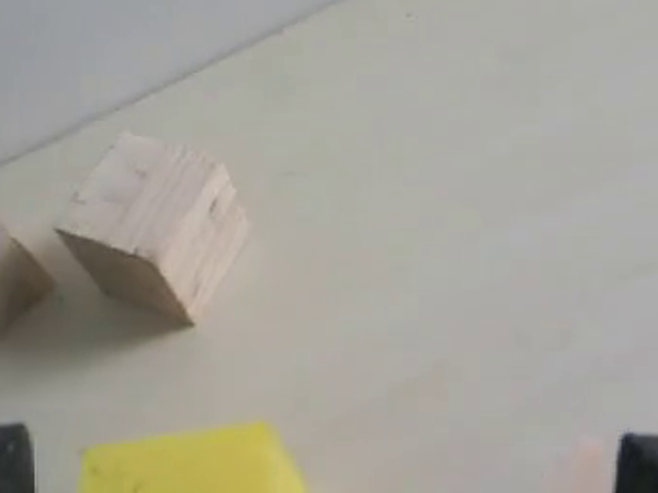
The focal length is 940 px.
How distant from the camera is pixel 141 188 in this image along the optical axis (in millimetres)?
366

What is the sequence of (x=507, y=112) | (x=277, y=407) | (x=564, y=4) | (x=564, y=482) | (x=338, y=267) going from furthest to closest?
(x=564, y=4)
(x=507, y=112)
(x=338, y=267)
(x=277, y=407)
(x=564, y=482)

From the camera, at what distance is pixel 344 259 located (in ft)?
1.277

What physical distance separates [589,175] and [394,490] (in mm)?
155

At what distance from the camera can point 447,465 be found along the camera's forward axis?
1.092ft

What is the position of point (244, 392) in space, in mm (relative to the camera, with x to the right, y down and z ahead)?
(-32, 56, 363)

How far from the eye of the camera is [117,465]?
0.289 meters

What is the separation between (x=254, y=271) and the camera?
39.4cm

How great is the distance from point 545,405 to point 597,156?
0.380 ft

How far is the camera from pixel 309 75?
45.3 cm

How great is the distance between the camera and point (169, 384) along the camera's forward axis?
37.0cm

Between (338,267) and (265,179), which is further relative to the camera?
(265,179)

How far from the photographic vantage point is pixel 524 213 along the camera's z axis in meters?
0.387

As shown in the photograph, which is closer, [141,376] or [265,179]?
[141,376]

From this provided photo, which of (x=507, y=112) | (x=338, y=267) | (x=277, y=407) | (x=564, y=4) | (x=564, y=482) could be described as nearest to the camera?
(x=564, y=482)

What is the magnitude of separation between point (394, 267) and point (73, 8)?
0.180 metres

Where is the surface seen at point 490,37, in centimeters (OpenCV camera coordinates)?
(7.6, -9.8, 44.6)

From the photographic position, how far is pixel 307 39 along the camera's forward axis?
1.535ft

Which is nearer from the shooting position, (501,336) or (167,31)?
(501,336)

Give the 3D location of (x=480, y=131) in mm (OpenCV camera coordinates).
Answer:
(67, -51, 415)

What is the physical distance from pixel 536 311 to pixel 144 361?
15.5 centimetres

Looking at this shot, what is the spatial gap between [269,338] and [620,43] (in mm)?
209

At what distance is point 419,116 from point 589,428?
0.534 ft
